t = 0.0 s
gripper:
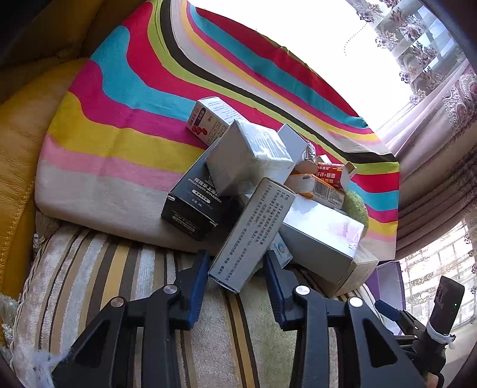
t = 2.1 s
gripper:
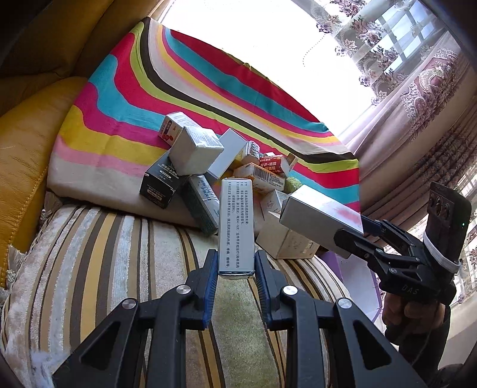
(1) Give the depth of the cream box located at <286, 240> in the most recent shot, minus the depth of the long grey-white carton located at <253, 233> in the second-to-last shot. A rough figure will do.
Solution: 12 cm
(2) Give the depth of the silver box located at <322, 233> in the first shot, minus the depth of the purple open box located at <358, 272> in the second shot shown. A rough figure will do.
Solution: -39 cm
